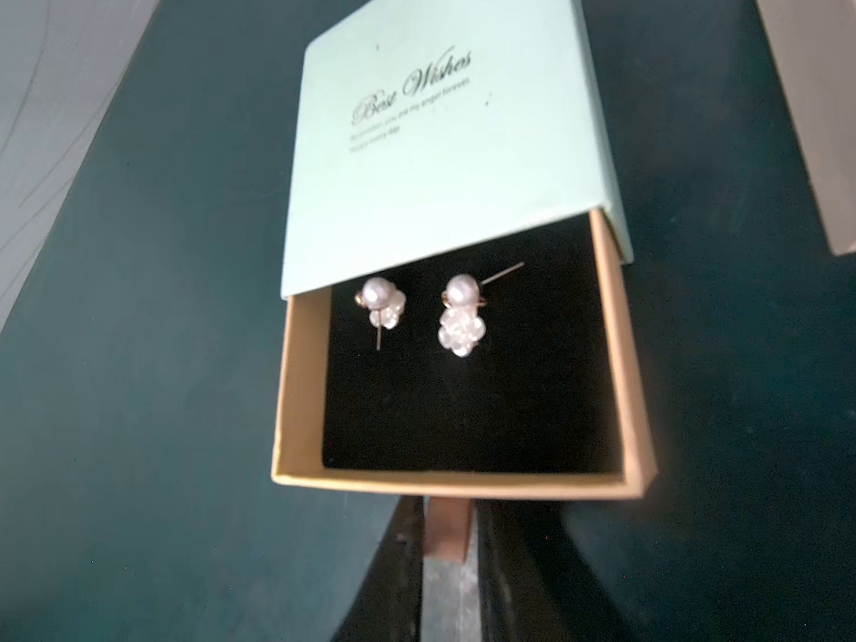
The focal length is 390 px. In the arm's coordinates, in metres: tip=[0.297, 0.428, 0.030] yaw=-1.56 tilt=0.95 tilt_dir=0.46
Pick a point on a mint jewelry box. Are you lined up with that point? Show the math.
Mint jewelry box: at (452, 162)
Spot straight below the gripper: (453, 516)
Error right in the image ≈ 0.014 m
Error up in the image ≈ 0.077 m
Image right, in the arm's axes = (cos(yaw), sin(yaw)) = (cos(-1.56), sin(-1.56)) = (0.011, -1.000)
Image up, in the arm's axes = (-sin(yaw), cos(yaw)) = (1.000, 0.011)
Move = error right × image right + error up × image up = 0.014 × (0.011, -1.000) + 0.077 × (1.000, 0.011) = (0.077, -0.013) m
New position = tip + move = (0.297, 0.428) + (0.077, -0.013) = (0.374, 0.415) m
Distance to move = √(0.077² + (-0.013)²) = 0.078 m
Lined up (within 0.02 m)? 0.078 ≥ 0.02, so no
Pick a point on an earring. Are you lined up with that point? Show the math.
Earring: at (379, 297)
Spot straight below the gripper: (453, 516)
Error right in the image ≈ -0.013 m
Error up in the image ≈ 0.050 m
Image right, in the arm's axes = (cos(yaw), sin(yaw)) = (cos(-1.56), sin(-1.56)) = (0.011, -1.000)
Image up, in the arm's axes = (-sin(yaw), cos(yaw)) = (1.000, 0.011)
Move = error right × image right + error up × image up = -0.013 × (0.011, -1.000) + 0.050 × (1.000, 0.011) = (0.050, 0.014) m
New position = tip + move = (0.297, 0.428) + (0.050, 0.014) = (0.347, 0.442) m
Distance to move = √(0.050² + 0.014²) = 0.052 m
Lined up (within 0.02 m)? 0.052 ≥ 0.02, so no
